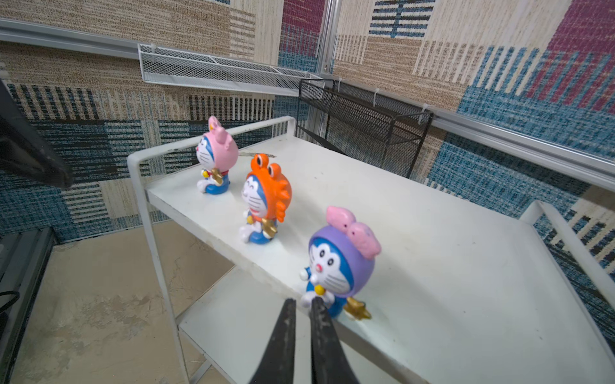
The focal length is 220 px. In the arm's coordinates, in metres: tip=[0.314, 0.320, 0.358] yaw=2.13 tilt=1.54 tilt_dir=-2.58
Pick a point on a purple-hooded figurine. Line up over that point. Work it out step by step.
Purple-hooded figurine: pixel (344, 245)
Where the gripper would land: (301, 312)
Offset right in the picture ≈ 0.011 m
Offset up in the picture ≈ 0.005 m
Picture right, in the arm's axes = (cos(yaw), sin(yaw)) = (cos(2.13), sin(2.13)) = (-0.531, 0.848)
Picture up, in the arm's axes = (-sin(yaw), cos(yaw)) = (-0.848, -0.531)
Move = offset right · picture right + offset up · picture up = 0.011 · (-0.531, 0.848) + 0.005 · (-0.848, -0.531) = (-0.010, 0.007) m
Target = tip + move = (0.314, 0.320) + (-0.010, 0.007) = (0.304, 0.327) m
Distance to move = √((-0.010)² + 0.007²) = 0.012 m
Already lined up (within 0.02 m)? 0.012 < 0.02, so yes
